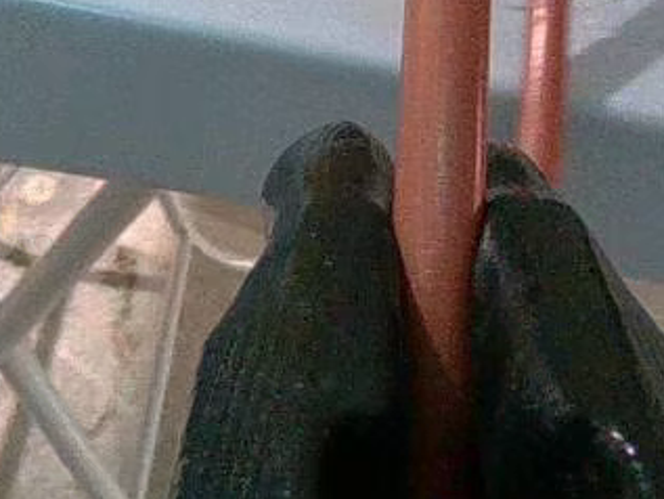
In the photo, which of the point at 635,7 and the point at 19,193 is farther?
the point at 19,193

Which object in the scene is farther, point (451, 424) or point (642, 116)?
point (642, 116)

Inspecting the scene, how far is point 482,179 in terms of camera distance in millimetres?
79

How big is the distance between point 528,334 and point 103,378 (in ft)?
3.076

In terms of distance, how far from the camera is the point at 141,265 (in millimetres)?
1077

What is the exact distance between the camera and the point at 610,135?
0.494ft

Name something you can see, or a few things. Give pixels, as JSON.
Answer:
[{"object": "hanger", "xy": [445, 32]}]

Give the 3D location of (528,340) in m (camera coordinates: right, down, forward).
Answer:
(0.014, 0.007, 0.064)

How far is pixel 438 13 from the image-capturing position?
83 mm

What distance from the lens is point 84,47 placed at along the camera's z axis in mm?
136

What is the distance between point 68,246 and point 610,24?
34.9 centimetres

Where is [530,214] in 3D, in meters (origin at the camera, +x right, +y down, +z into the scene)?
(0.017, -0.003, 0.075)

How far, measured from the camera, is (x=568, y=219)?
75mm

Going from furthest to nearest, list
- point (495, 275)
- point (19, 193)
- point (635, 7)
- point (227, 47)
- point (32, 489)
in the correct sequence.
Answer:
point (19, 193), point (32, 489), point (635, 7), point (227, 47), point (495, 275)

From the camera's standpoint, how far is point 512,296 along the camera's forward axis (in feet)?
0.221

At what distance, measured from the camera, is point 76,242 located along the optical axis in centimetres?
45.5

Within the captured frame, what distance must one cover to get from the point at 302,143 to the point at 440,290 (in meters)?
0.040

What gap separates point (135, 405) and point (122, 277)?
0.181m
